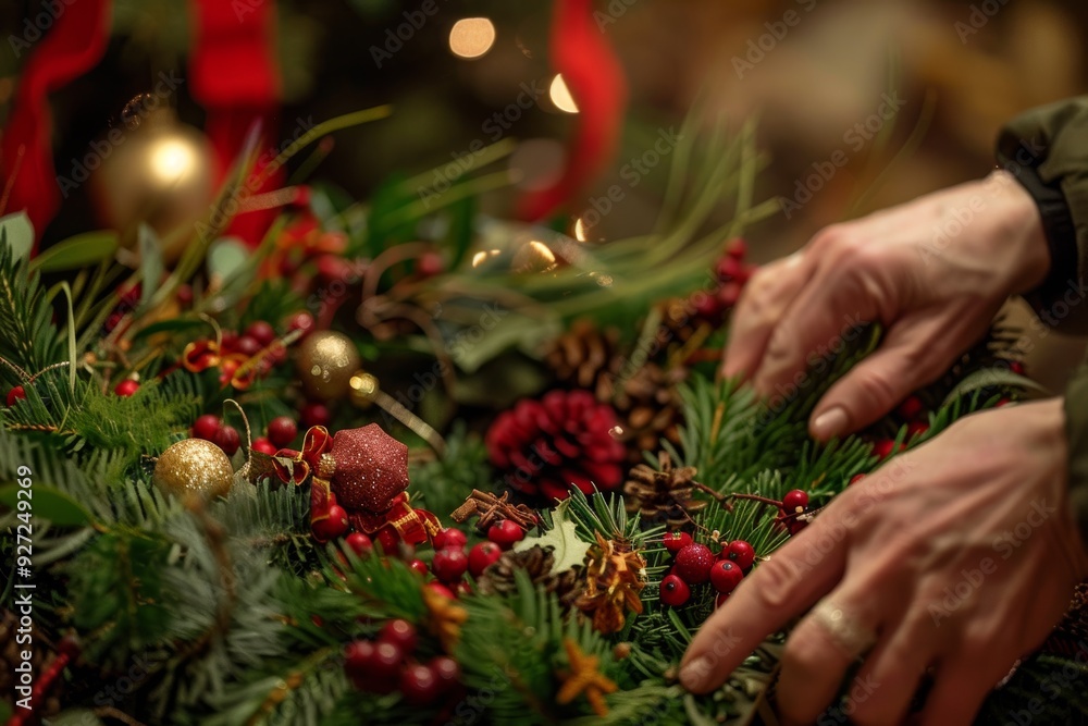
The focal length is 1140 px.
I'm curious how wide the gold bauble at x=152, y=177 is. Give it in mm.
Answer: 61 millimetres
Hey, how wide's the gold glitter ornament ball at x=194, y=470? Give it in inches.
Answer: 1.0 inches
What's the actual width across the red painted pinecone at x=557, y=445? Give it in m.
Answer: 0.055 metres
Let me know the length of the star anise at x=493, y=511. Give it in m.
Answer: 0.028 metres
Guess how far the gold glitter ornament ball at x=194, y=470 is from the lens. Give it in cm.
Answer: 36.1 centimetres
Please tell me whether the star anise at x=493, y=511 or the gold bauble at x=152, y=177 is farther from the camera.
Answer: the gold bauble
